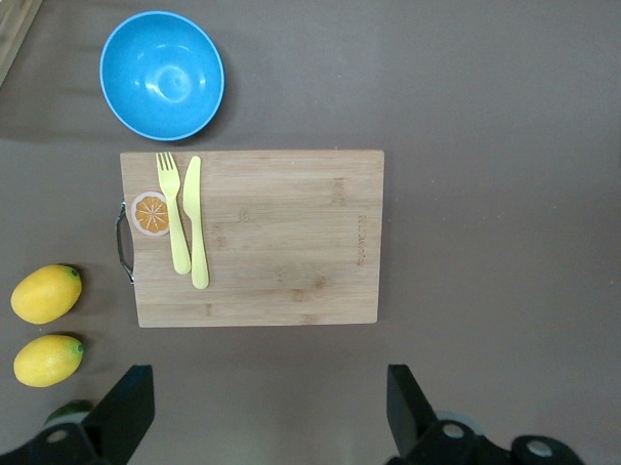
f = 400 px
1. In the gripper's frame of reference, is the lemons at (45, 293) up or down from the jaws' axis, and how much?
Go 2.0 in down.
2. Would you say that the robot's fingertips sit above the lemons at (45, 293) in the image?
No.
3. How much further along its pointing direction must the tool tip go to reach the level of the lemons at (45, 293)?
That'd be 12.4 in.
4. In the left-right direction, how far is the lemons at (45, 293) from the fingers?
11.7 in to the left, approximately.
